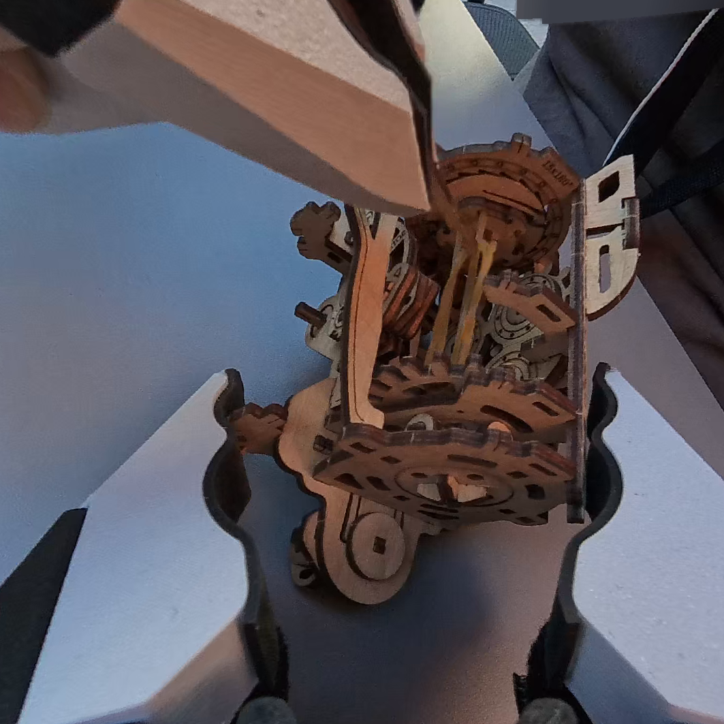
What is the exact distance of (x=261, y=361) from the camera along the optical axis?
170 millimetres

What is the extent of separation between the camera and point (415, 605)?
14.2 cm

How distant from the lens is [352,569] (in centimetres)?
11.7

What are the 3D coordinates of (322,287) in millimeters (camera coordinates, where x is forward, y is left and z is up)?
(187, 12, 23)

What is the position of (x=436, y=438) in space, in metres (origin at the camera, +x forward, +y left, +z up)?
(0.092, -0.013, -0.014)

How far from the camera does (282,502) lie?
0.150 meters

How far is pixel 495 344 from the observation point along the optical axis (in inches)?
5.17

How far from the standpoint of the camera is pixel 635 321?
0.669 ft

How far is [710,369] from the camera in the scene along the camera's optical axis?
0.233 metres

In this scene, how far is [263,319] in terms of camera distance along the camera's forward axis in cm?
17.8

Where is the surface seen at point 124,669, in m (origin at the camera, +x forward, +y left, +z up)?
(0.065, 0.028, -0.037)

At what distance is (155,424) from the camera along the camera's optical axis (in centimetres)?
15.6
